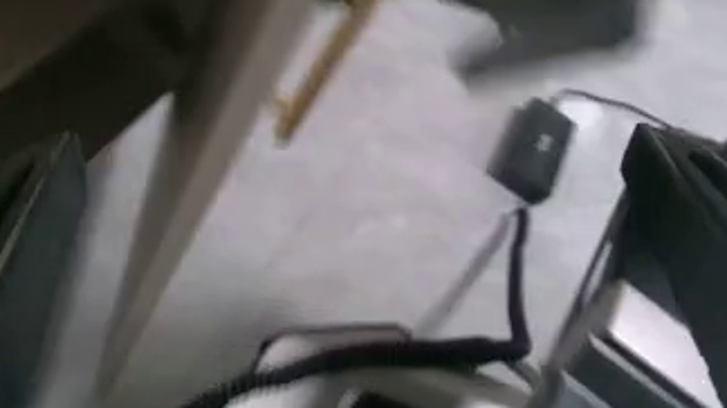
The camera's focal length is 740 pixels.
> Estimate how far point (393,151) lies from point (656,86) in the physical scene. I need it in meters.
0.70
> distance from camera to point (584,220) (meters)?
1.27
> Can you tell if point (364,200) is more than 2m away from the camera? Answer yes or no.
no
